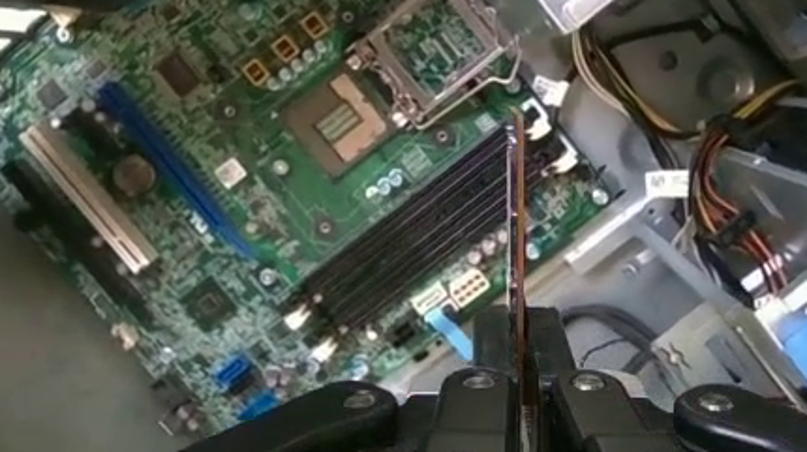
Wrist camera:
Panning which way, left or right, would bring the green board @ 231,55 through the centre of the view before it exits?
left
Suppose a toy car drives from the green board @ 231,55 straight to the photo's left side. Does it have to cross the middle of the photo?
no
